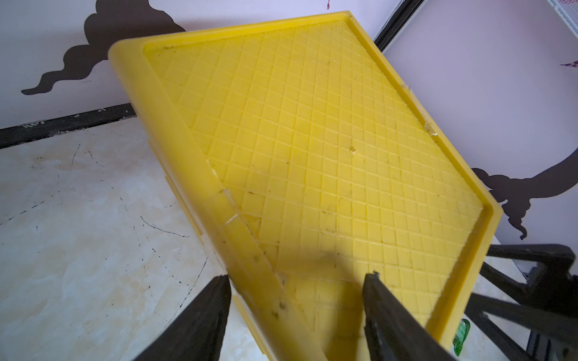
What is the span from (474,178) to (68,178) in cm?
42.0

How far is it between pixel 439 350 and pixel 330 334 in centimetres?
3.8

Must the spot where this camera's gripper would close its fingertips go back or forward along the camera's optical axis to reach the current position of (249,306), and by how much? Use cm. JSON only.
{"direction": "back", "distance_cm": 2.1}

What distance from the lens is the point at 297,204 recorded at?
3.80 inches

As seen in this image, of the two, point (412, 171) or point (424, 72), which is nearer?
point (412, 171)

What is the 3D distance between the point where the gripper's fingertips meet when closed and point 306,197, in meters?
0.040

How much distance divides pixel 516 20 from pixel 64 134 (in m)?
0.824

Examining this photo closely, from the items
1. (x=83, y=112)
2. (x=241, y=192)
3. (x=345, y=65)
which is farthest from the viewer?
(x=83, y=112)

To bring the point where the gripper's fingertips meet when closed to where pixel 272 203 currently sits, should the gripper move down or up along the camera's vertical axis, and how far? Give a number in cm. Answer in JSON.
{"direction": "up", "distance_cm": 3.7}

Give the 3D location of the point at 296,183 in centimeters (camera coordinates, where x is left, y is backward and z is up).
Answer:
(-0.3, -10.0, -0.5)

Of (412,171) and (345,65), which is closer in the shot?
(412,171)

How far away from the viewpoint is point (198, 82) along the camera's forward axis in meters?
0.100

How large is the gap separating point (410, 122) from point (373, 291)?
0.427 ft

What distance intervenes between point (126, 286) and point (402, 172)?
0.302 meters

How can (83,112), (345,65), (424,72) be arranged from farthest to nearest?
(424,72) → (83,112) → (345,65)

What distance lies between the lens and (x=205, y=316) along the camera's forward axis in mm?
73

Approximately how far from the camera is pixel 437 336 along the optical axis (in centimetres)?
9.8

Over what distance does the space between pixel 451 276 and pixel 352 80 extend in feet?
0.446

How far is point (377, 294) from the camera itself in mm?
79

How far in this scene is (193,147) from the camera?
3.31 inches

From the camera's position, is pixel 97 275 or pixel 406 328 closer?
pixel 406 328

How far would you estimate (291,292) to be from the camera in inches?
3.20

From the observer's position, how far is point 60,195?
234 mm

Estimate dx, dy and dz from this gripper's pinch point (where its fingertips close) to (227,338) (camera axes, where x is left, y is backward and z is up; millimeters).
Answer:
(78, -150, -138)

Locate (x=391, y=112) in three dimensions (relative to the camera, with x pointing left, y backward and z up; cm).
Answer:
(-7.8, -15.8, 4.4)

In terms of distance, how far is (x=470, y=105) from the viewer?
53.0 centimetres

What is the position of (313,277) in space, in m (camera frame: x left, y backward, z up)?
(-0.009, -0.087, -0.042)
